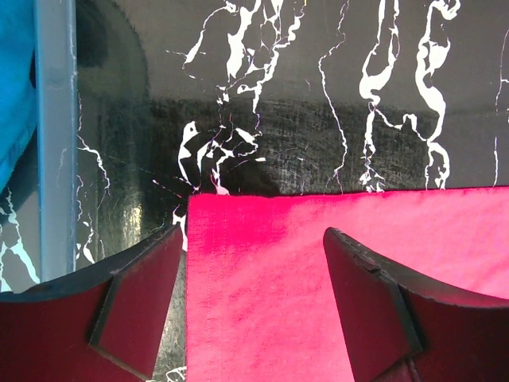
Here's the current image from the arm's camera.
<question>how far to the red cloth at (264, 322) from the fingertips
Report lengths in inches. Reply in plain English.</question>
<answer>The red cloth at (264, 322) lies roughly 3.4 in from the fingertips.</answer>
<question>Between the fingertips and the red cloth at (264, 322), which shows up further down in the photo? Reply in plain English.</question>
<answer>In the photo, the red cloth at (264, 322) appears further down.</answer>
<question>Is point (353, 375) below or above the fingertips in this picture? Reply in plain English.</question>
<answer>In the picture, point (353, 375) is below the fingertips.</answer>
